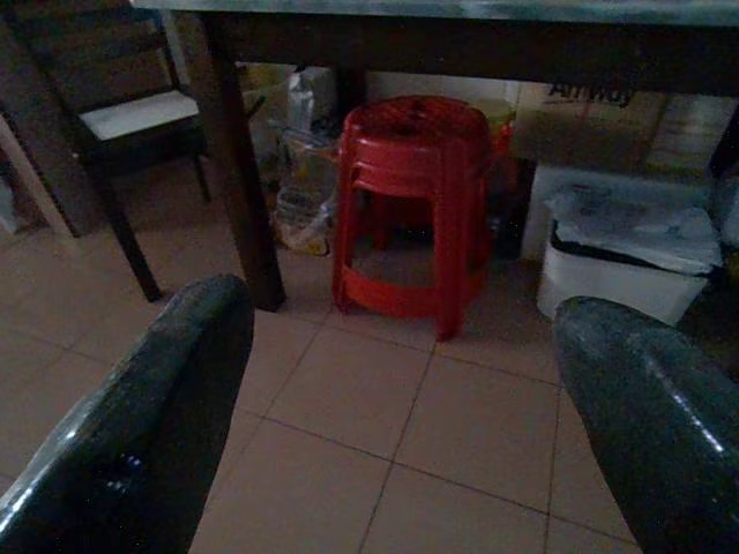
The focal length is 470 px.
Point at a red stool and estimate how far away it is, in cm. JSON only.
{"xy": [413, 147], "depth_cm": 85.0}
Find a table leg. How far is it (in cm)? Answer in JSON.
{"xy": [214, 80], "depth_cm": 79.9}
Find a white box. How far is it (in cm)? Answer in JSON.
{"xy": [658, 293], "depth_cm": 96.0}
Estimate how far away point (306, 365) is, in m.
1.064
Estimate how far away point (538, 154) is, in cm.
113.5
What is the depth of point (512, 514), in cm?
80.7
